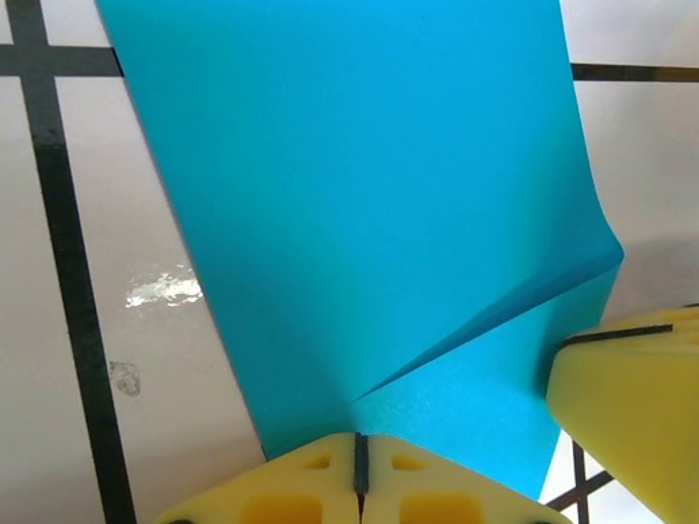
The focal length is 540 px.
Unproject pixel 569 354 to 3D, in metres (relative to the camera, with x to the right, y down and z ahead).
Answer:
(0.045, 0.019, 0.110)

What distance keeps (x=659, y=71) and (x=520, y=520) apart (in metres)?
0.127

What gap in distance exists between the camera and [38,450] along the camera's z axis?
0.071 metres

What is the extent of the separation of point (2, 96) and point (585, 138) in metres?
0.116

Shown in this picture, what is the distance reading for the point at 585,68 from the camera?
0.125 metres

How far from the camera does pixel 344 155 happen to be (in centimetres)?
9.3

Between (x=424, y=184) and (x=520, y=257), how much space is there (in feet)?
0.098

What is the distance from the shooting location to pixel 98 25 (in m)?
0.073

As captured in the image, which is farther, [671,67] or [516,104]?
[671,67]

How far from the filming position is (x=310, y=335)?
0.091m

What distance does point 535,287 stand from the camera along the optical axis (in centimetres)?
11.8

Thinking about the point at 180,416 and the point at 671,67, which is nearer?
the point at 180,416

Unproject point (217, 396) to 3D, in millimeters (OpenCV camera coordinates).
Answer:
(-21, 21, 83)

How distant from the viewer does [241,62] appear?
0.083m

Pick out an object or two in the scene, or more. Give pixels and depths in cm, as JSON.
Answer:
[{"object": "paper", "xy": [356, 168], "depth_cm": 9.4}]

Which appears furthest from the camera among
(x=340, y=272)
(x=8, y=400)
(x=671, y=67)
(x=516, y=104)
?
(x=671, y=67)

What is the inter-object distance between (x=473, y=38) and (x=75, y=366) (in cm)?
9.2

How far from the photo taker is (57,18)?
0.071m
